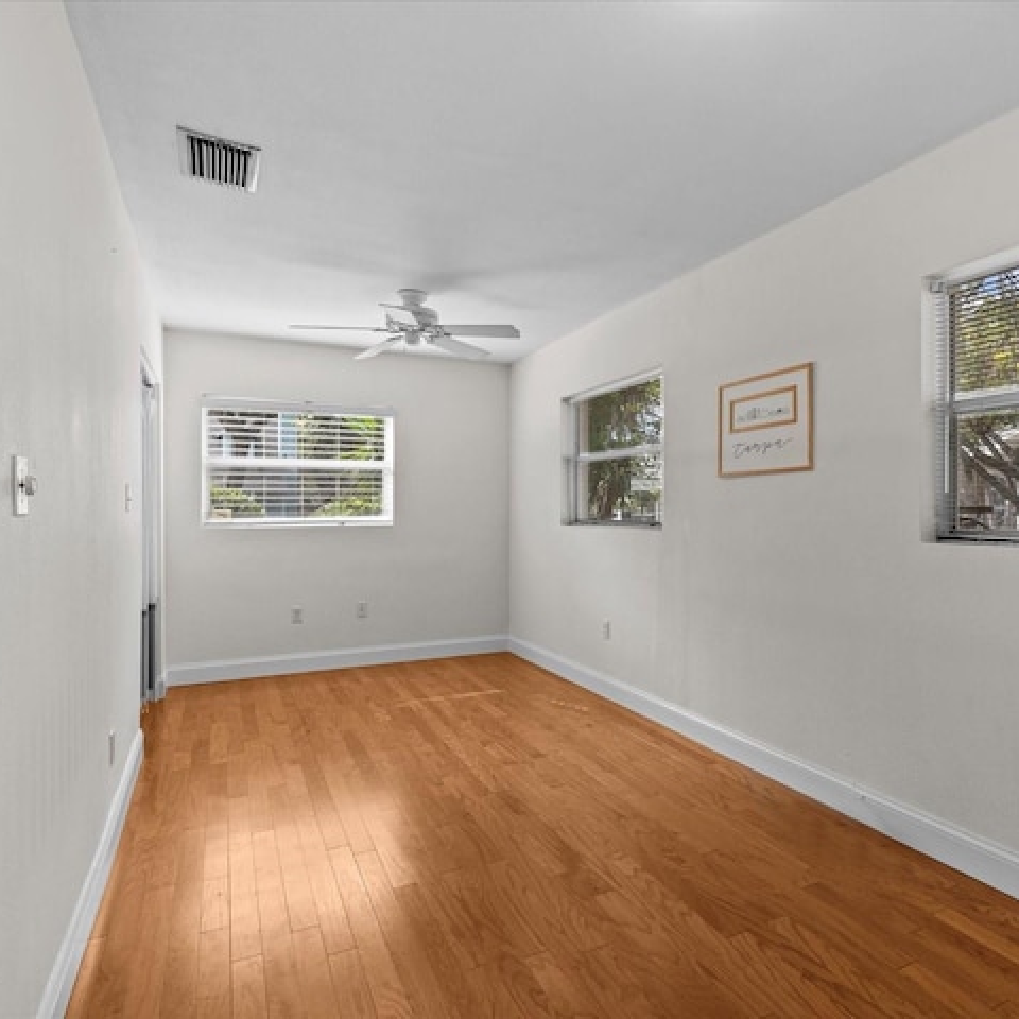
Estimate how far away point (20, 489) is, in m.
1.425
